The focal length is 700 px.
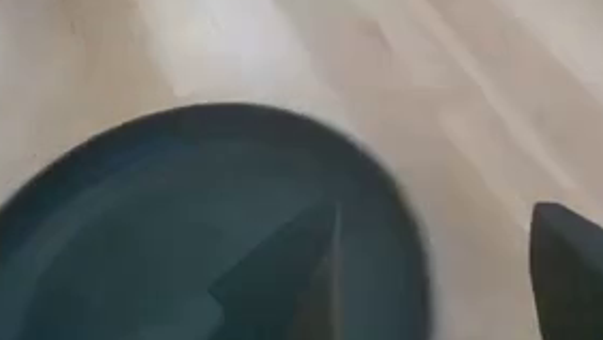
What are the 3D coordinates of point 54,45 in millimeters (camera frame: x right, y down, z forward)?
(-183, -94, 537)

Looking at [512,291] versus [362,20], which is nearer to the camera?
[512,291]

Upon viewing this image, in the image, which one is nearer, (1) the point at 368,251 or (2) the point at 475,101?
(1) the point at 368,251

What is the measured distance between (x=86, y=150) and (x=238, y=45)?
133 millimetres

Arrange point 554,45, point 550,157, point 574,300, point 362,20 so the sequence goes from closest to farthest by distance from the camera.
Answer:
point 574,300 < point 550,157 < point 554,45 < point 362,20

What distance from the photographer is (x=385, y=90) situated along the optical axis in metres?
0.45

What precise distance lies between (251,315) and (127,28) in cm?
49.7

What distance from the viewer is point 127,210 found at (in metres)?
0.42

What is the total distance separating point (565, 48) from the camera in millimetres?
441

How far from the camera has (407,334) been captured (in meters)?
0.34

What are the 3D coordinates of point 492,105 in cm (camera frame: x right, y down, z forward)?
(12.1, -4.0, 42.4)

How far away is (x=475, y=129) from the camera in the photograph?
1.362 feet

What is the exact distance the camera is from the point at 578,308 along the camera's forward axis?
0.279 ft

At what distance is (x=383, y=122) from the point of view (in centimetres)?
43.3

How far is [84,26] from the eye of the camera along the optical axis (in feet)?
1.79

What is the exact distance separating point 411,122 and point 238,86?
0.12 m

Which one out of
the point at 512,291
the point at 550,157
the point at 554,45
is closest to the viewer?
the point at 512,291

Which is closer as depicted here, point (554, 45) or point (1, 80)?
point (554, 45)

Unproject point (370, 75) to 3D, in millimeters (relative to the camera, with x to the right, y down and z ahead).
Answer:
(48, -63, 460)

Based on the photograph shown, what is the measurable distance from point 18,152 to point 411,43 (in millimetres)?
271

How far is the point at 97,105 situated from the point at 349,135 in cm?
18.1

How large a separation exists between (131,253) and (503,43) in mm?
271

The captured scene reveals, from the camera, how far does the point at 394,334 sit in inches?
13.43
